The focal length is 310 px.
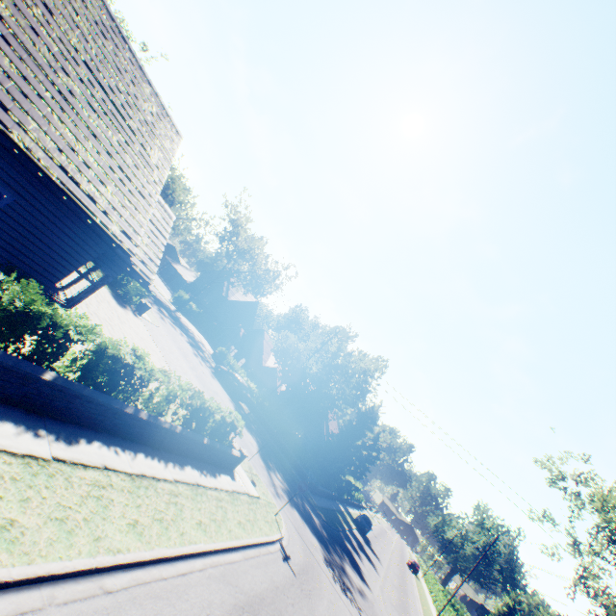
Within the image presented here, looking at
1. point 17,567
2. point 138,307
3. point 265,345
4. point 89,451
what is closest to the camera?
point 17,567

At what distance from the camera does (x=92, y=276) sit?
9945 millimetres

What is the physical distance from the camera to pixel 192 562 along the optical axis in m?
7.39

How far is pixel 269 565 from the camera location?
10.6 meters

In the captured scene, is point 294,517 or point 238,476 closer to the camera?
point 238,476

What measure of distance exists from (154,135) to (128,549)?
1207 centimetres

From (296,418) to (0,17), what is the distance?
40.6 meters

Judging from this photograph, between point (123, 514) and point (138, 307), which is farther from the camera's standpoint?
point (138, 307)

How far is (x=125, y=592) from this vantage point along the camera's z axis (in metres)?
5.34

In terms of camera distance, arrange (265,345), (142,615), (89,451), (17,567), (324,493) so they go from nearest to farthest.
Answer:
(17,567), (142,615), (89,451), (324,493), (265,345)

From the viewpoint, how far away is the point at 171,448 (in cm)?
1046

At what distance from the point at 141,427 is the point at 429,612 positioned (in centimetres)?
4357

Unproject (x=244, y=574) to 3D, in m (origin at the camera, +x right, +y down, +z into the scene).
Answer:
(-1.82, 7.70, 8.91)

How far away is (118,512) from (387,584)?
29276 millimetres

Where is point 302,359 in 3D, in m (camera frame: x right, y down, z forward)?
(-0.53, 5.11, 30.56)

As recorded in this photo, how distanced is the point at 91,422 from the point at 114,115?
870cm

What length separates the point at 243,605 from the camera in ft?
25.6

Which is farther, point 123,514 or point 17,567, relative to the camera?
point 123,514

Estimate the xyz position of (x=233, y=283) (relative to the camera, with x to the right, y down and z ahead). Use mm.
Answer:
(-11171, -3676, 46125)

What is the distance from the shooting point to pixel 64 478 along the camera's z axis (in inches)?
230

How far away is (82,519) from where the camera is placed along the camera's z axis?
5527 millimetres

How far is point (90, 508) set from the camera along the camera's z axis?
5.86m

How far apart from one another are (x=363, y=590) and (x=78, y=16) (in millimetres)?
28158
